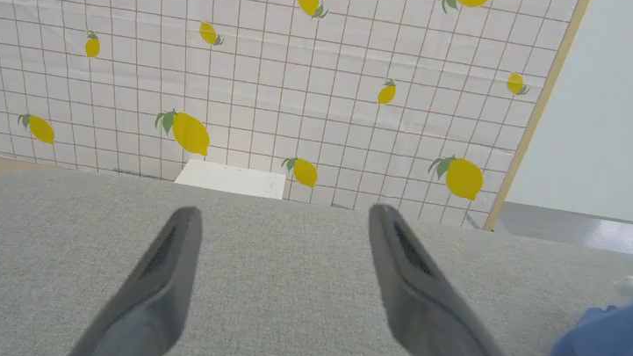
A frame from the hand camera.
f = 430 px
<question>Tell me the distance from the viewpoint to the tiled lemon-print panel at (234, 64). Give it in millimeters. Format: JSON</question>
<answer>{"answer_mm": 840}</answer>
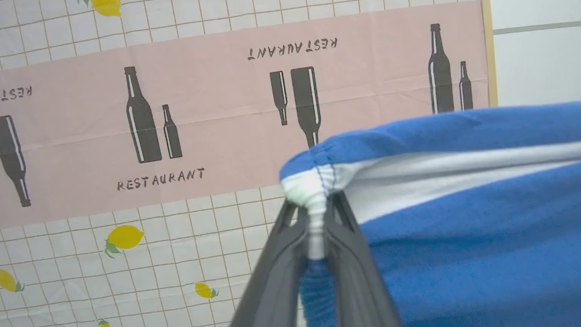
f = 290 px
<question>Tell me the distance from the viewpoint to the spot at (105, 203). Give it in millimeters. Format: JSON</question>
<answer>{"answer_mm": 583}</answer>
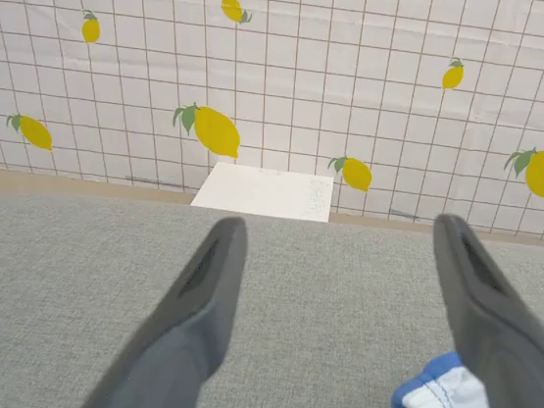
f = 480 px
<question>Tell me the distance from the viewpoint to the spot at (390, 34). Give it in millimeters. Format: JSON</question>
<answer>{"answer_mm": 731}</answer>
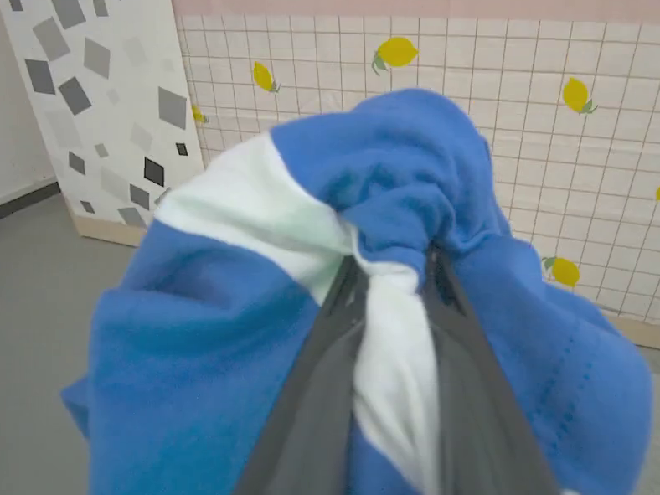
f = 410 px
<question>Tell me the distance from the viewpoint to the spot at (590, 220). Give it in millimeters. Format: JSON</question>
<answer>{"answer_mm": 718}</answer>
